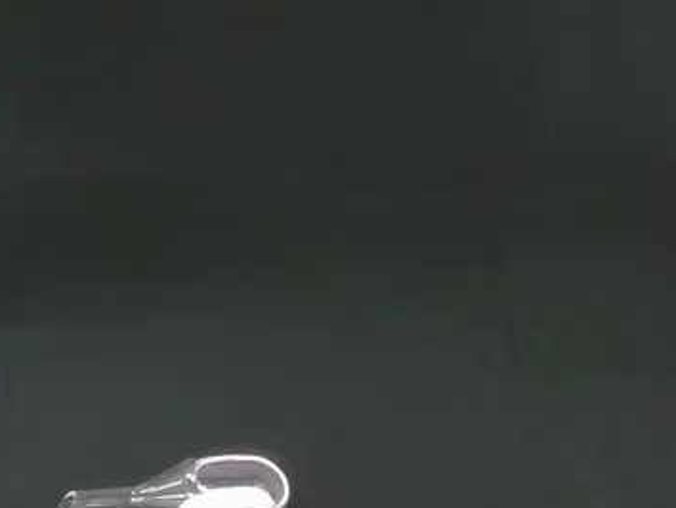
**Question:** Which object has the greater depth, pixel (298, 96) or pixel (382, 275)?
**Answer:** Given pixel (298, 96) and pixel (382, 275), the farther one from the lens is pixel (298, 96).

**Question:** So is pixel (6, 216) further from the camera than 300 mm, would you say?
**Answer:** yes

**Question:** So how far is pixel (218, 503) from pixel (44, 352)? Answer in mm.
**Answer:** As the crow flies, pixel (218, 503) to pixel (44, 352) is 141 mm.

